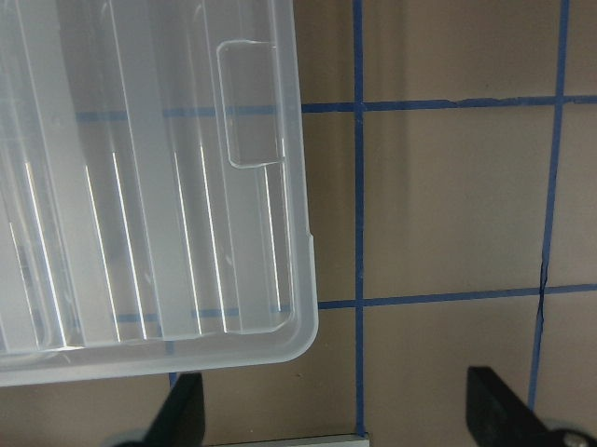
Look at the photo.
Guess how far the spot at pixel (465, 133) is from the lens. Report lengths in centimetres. It's about 51.0 centimetres away.
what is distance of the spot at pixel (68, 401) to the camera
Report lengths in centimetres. 54.9 centimetres, roughly.
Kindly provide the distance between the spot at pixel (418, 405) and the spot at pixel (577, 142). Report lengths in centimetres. About 39.5 centimetres apart.
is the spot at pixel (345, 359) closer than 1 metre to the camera yes
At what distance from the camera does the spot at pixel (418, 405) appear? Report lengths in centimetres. It's about 59.0 centimetres away.
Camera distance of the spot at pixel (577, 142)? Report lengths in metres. Maybe 0.525 metres.
